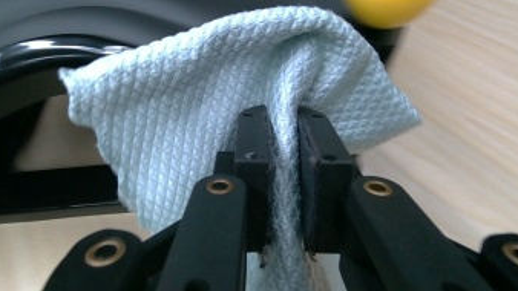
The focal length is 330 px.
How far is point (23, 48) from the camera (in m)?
0.122
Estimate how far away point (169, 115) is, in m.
0.095
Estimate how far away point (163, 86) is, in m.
0.091
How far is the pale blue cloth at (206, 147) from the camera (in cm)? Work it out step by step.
Physical span ~ 8.0 cm
Endpoints: (151, 232), (299, 6)
Span in pixels = sqrt((299 - 151)**2 + (232 - 6)**2) = 270 px
Distance = focal length * physical span / span in pixels = 330 * 8.0 / 270 = 9.8 cm
